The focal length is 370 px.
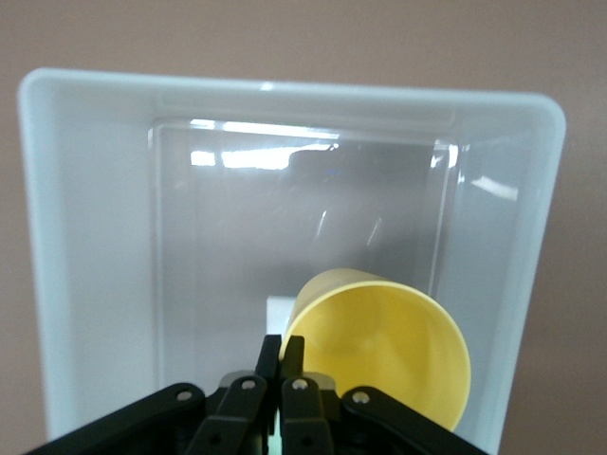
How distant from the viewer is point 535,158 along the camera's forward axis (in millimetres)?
163

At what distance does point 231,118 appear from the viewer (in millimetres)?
256

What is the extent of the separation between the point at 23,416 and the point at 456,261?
39.2cm

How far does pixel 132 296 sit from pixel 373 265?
0.599 ft

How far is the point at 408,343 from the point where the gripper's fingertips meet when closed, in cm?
7.4

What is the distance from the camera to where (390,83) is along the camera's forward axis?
24.9cm

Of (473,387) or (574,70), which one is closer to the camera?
(473,387)

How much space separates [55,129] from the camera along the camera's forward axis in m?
0.182

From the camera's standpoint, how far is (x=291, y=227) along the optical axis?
10.74 inches

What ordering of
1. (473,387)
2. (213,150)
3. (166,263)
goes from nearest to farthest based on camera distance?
(473,387), (213,150), (166,263)

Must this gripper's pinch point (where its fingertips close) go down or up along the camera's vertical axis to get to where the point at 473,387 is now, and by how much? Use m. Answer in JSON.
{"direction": "down", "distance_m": 0.026}

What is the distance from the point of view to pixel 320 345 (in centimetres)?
22.9

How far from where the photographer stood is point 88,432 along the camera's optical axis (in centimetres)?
9.3

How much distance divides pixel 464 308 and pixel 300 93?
0.179 metres

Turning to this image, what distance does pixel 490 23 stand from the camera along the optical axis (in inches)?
9.34

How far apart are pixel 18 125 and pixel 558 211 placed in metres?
0.401

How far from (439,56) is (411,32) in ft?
0.081

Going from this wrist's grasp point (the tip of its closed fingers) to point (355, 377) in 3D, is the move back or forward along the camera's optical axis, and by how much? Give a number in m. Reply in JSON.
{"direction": "forward", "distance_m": 0.047}

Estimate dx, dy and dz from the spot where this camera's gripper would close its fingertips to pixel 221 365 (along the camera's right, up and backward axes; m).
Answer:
(-0.059, -0.047, -0.136)

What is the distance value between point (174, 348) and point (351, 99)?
0.797 feet

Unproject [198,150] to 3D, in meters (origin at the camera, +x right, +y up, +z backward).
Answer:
(-0.079, 0.059, -0.268)

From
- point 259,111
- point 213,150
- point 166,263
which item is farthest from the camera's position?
point 166,263

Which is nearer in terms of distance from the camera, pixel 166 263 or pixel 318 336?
pixel 318 336

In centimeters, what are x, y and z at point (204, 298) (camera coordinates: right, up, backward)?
(-8.1, -5.3, -29.0)

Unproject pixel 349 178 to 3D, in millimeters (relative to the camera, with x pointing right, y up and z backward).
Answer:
(31, 38, -263)

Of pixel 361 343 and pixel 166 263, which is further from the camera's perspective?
pixel 166 263

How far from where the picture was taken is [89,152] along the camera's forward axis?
0.690 feet
